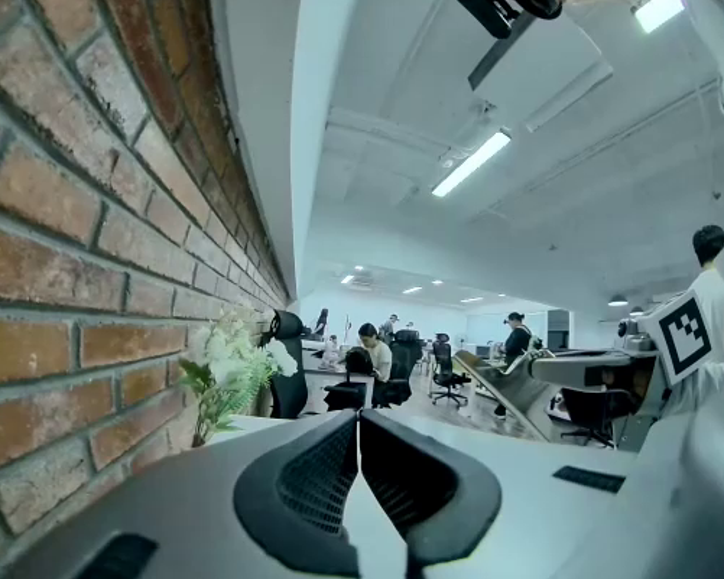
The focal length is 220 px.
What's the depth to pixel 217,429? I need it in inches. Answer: It's about 9.6 in away.
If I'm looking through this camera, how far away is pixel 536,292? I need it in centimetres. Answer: Looks like 377.7 cm.
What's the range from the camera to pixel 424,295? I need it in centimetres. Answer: Pixel 424,295 sits about 417.7 cm away.
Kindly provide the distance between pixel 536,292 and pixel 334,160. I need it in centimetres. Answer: 438.0 cm or so.
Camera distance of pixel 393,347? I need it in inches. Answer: It's about 90.6 in away.
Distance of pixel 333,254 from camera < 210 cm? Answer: No
